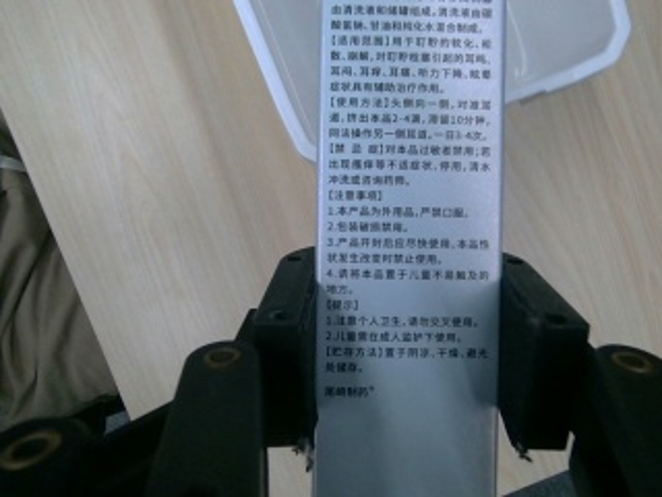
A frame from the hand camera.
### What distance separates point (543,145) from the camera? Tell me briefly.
Measured from the camera, point (543,145) is 0.347 metres away.

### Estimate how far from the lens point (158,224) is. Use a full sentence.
In this image, the depth of point (158,224) is roughly 0.342 metres.

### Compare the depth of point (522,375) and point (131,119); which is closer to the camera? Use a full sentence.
In the depth comparison of point (522,375) and point (131,119), the closer one is point (522,375).

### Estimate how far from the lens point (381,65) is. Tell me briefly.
The camera sees point (381,65) at a depth of 0.086 metres.

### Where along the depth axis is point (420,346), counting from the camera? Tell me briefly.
Judging by eye, point (420,346) is 0.085 metres from the camera.

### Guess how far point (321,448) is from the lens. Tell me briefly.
Point (321,448) is at a depth of 0.085 metres.

